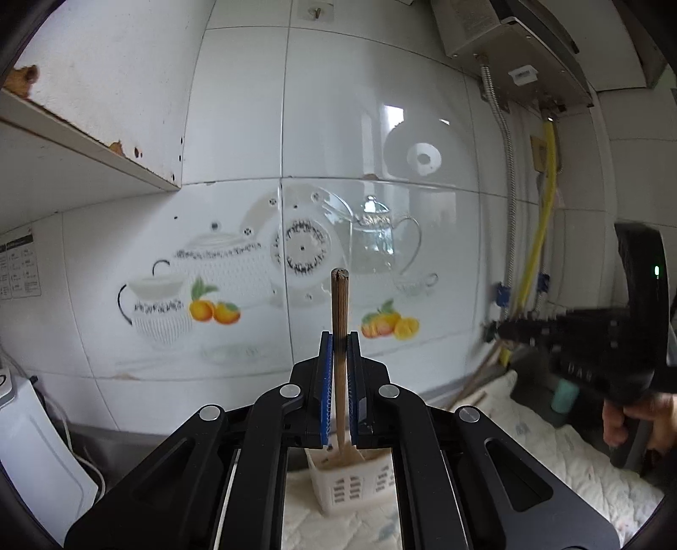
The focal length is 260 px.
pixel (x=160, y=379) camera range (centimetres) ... 28
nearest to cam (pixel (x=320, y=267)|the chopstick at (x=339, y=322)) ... chopstick at (x=339, y=322)
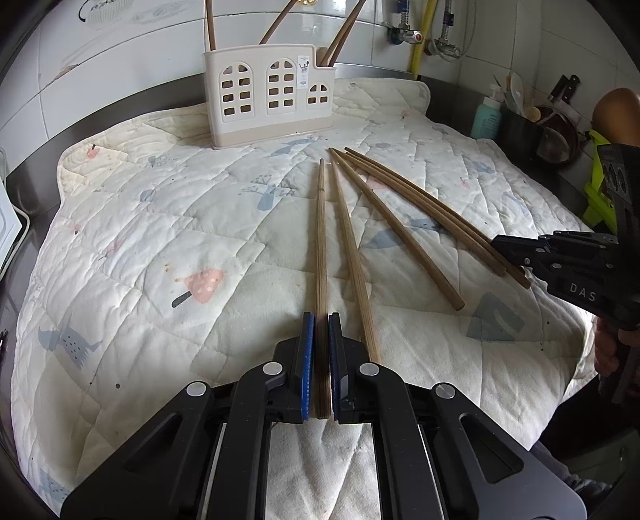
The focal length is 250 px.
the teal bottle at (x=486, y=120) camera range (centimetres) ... 41
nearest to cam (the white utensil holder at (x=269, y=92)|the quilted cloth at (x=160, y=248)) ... quilted cloth
